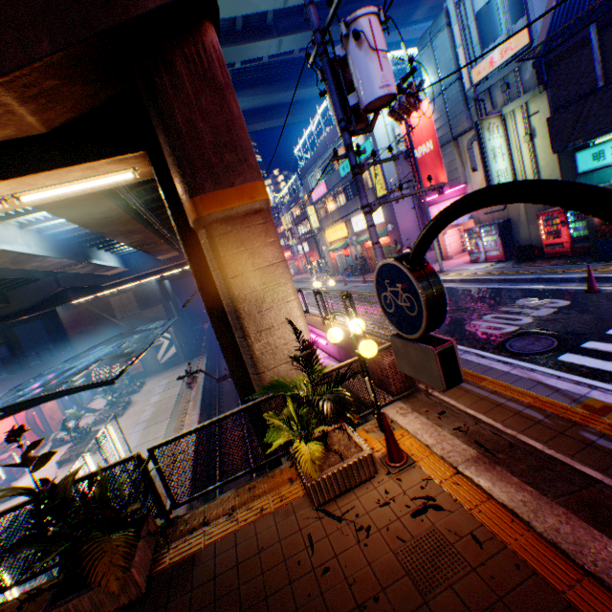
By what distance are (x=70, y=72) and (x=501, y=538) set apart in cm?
830

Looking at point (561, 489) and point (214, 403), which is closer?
point (561, 489)

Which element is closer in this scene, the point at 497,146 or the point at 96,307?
the point at 497,146

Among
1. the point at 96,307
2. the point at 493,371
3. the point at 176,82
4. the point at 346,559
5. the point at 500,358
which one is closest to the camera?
the point at 346,559

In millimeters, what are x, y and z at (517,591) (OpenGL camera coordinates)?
(1889, -2545, -2729)

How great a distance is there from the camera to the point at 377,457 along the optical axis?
16.0ft

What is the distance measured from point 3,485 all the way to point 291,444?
29945mm

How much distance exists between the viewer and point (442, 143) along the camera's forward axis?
17.7 metres

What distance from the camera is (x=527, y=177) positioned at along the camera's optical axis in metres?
14.5

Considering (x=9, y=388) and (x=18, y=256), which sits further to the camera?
(x=9, y=388)

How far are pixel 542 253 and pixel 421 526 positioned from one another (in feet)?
52.6

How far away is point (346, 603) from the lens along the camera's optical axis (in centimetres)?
305

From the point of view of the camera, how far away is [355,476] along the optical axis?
14.2 ft

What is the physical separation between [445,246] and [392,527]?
2193 centimetres

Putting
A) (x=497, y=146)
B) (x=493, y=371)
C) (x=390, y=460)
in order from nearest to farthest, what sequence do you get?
(x=390, y=460)
(x=493, y=371)
(x=497, y=146)

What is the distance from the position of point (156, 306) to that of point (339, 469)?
44.9 metres

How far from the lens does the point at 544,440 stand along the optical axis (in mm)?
4418

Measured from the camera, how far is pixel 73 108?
529 centimetres

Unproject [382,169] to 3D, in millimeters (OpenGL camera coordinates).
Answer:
(5334, 9560, -21469)

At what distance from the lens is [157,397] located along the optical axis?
3278 cm

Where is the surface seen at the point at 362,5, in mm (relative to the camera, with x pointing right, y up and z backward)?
(5474, 28932, -29438)

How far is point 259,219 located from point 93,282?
112ft

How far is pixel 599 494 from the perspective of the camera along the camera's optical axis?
338 centimetres
